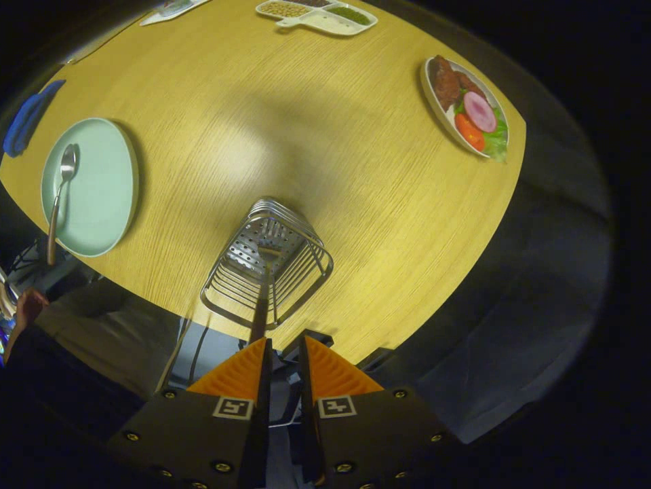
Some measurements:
depth of the surface at (408, 358) relative to the wooden table at pixel (290, 129), how much more
18.5 cm

depth of the surface at (339, 339) relative to the surface at (194, 271), how much more
10.1 cm

How far from the camera would you say the surface at (277, 267) is?
24.6 cm

Tell me the distance from the camera to the surface at (424, 125).
22.2 cm

